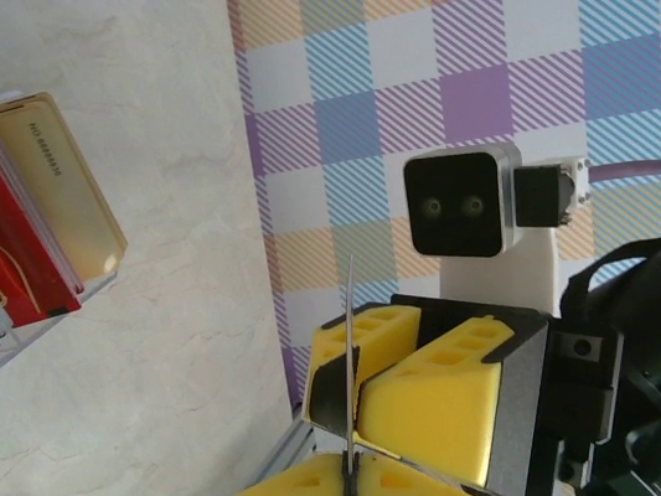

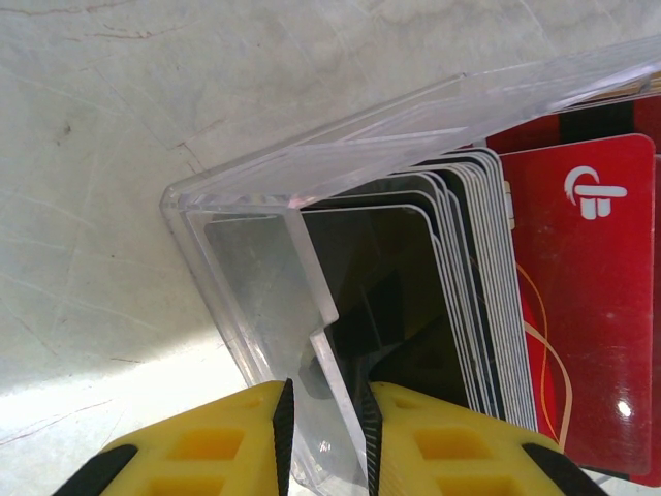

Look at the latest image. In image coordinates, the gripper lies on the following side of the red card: left.
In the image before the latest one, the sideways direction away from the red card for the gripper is right.
